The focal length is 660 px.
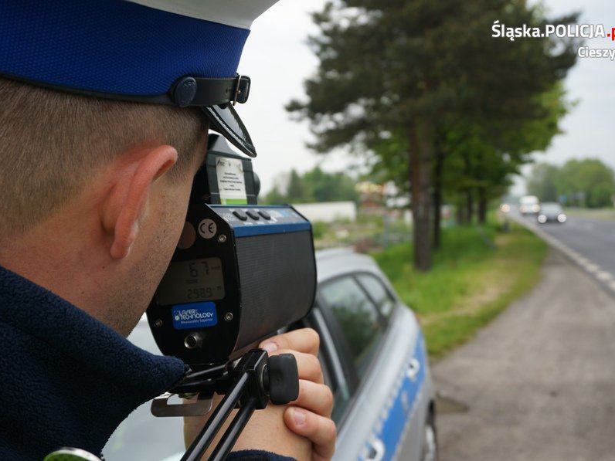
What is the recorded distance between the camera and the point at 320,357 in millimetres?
2687

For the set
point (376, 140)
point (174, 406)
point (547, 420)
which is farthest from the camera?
point (376, 140)

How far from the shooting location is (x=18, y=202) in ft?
2.24

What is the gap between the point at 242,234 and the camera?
0.92 meters

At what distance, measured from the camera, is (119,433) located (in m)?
1.74

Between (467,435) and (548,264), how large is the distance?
1445 centimetres

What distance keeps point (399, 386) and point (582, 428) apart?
2.89m

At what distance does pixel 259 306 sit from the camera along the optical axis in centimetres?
96

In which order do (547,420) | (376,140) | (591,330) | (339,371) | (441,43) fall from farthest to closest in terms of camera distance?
(376,140) → (441,43) → (591,330) → (547,420) → (339,371)

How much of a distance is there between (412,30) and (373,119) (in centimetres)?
369

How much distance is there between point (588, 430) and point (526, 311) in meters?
5.90

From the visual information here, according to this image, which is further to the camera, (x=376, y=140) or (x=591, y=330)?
(x=376, y=140)

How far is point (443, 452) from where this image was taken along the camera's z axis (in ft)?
16.5

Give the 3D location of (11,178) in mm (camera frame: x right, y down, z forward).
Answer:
(-302, -53, 675)

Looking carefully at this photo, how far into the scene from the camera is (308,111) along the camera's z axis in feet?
54.5

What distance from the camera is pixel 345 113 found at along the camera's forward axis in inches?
664

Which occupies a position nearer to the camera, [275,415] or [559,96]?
[275,415]

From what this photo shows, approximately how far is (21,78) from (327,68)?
15585mm

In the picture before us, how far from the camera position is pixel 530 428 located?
17.9 ft

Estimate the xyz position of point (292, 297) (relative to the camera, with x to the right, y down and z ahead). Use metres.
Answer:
(-0.02, 0.11, 1.08)

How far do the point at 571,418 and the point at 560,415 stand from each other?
4.2 inches

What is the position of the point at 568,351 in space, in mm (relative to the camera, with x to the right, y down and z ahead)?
(3144, 1463, 8060)

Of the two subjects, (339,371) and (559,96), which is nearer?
(339,371)
